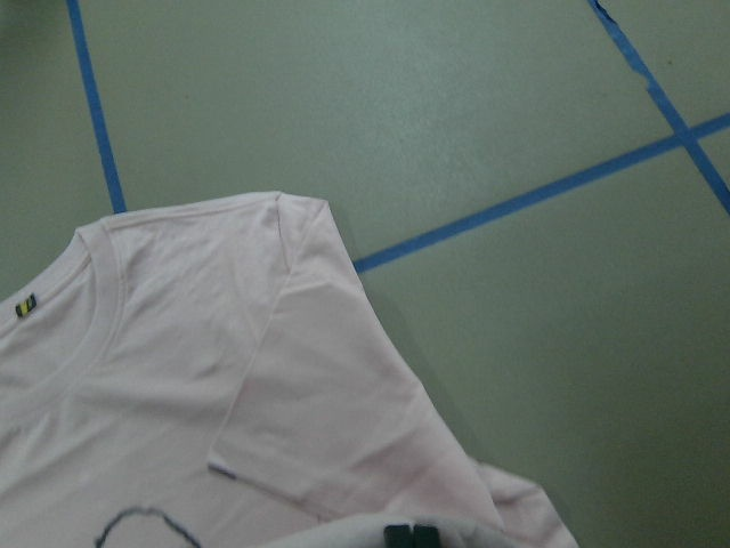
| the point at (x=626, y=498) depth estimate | 285mm |
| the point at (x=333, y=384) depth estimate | 316mm |
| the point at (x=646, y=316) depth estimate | 318mm |
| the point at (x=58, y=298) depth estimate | 356mm |
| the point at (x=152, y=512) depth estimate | 298mm |
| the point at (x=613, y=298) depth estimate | 323mm |
